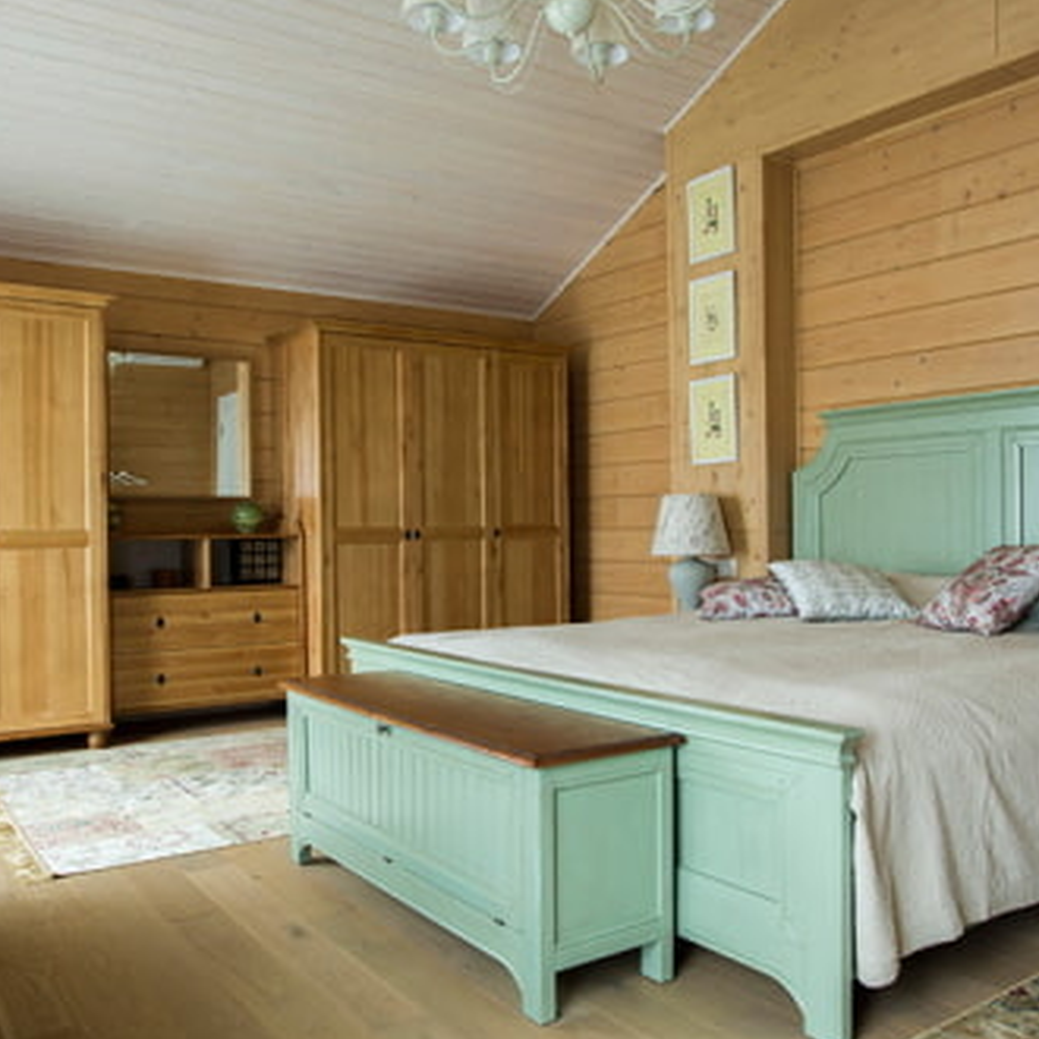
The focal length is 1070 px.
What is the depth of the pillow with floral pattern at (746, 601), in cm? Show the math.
Opposite edges: (696, 608), (792, 601)
True span ≈ 33.6 cm
Span in pixels = √((792 − 696)² + (608 − 601)²) = 96 px
Depth = focal length × true span ÷ span in pixels = 1070 × 33.6 ÷ 96 = 374.5 cm
